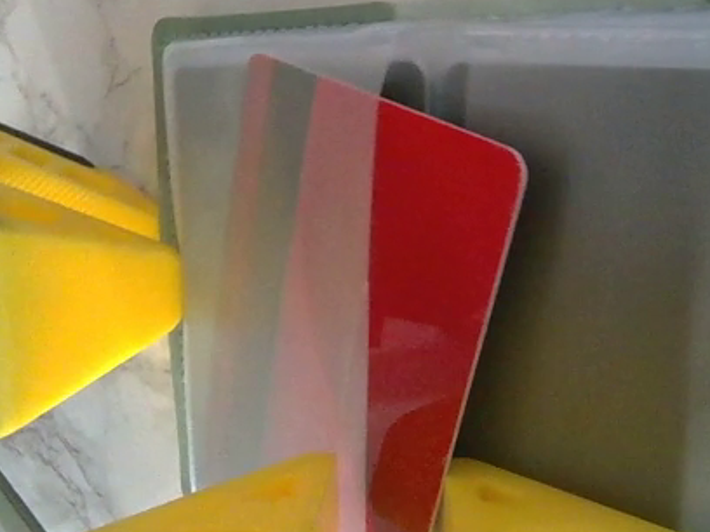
Query: From the camera's viewpoint, is point (199, 372) closer in than point (357, 404)?
Result: No.
Query: From the camera's viewpoint, is point (315, 399) closer in than point (542, 296)?
Result: No.
Query: From the camera's viewpoint, is point (334, 39) closer in than point (200, 112)?
Result: Yes.
Query: Estimate how far from the lens point (310, 425) is. Report lengths in meters. Roughly is fine.
Result: 0.11 metres.
Query: Give the 3D distance separating point (357, 404) and point (199, 372). Report lengths in meters. Roughly is fine.
Result: 0.04 metres.
